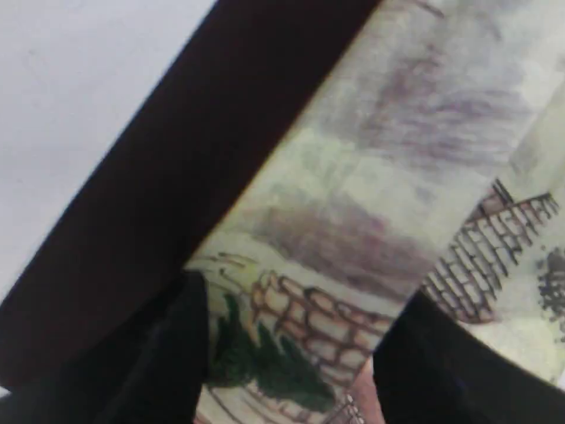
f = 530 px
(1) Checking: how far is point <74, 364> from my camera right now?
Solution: It's about 78 millimetres away.
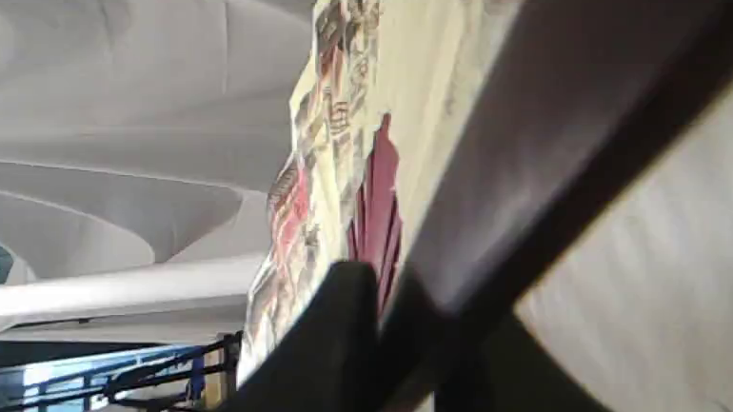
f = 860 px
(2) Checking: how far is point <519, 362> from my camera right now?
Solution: It's about 88 millimetres away.
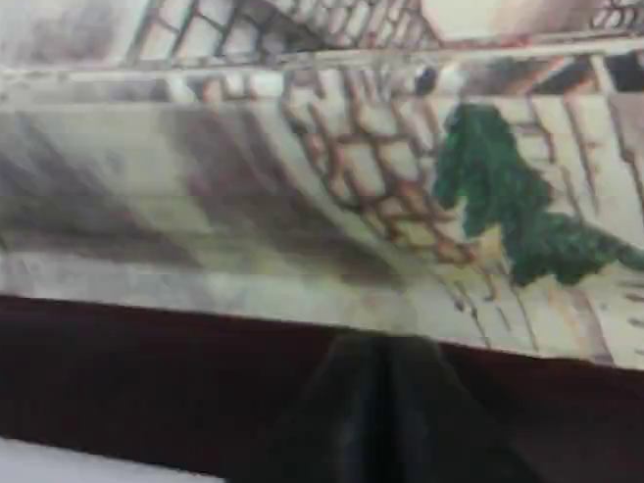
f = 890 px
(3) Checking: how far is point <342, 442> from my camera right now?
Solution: It's about 87 millimetres away.
